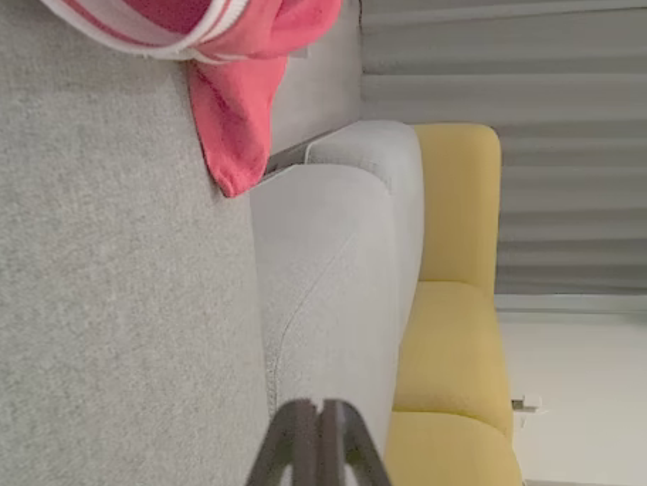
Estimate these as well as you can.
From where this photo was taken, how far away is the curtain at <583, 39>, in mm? 3521 millimeters
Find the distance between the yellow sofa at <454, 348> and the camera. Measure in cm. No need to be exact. 214 centimeters
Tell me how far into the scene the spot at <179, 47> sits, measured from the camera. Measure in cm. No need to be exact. 17 centimeters
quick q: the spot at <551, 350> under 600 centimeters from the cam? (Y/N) Y
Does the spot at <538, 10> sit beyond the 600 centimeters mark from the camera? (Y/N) N
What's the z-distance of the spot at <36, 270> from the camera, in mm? 173 millimeters
